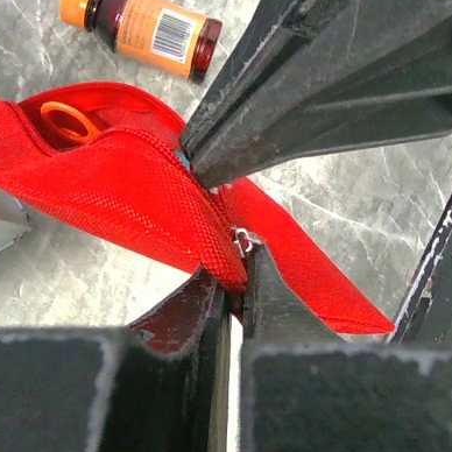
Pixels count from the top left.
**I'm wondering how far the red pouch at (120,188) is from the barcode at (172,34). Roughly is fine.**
Roughly 19 cm in a straight line.

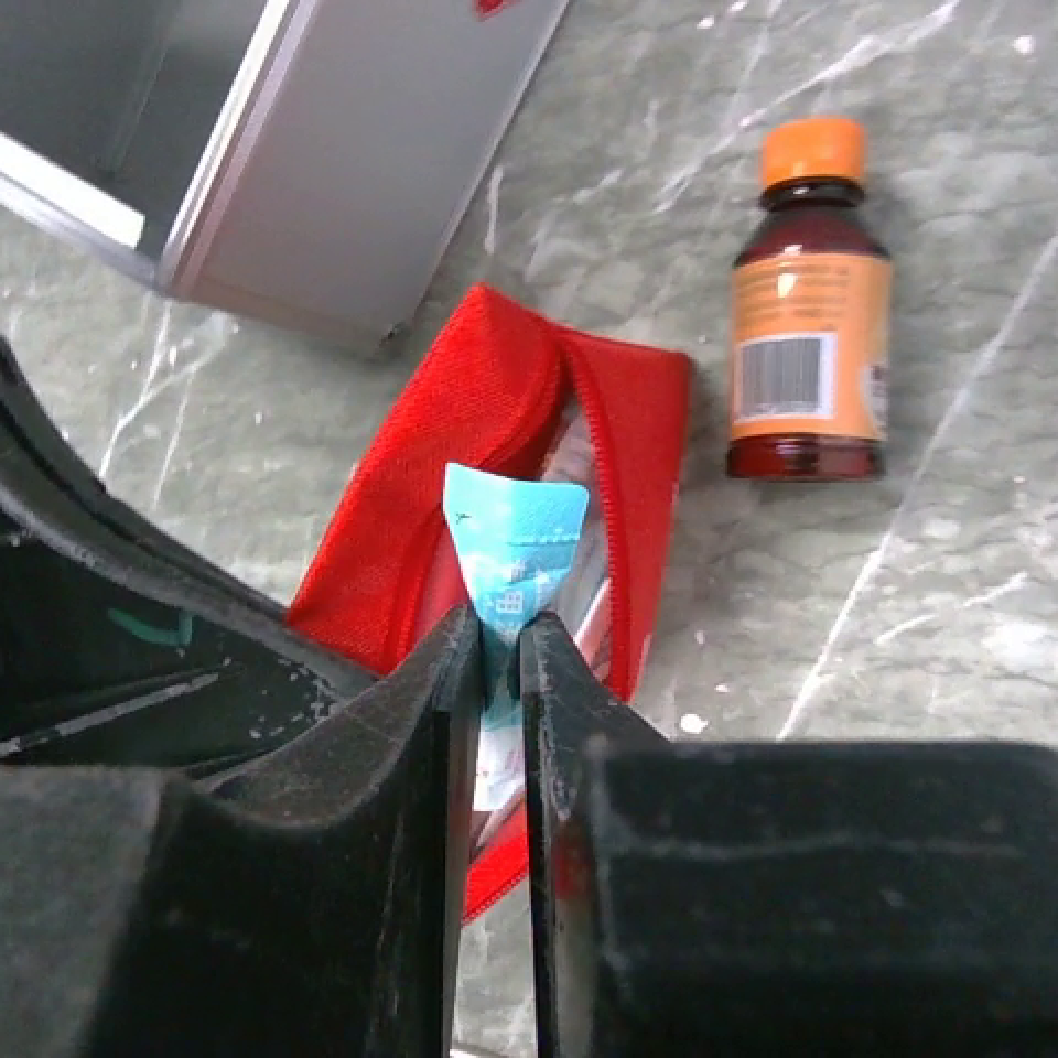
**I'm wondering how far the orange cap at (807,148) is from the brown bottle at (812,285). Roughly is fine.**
Roughly 4 cm in a straight line.

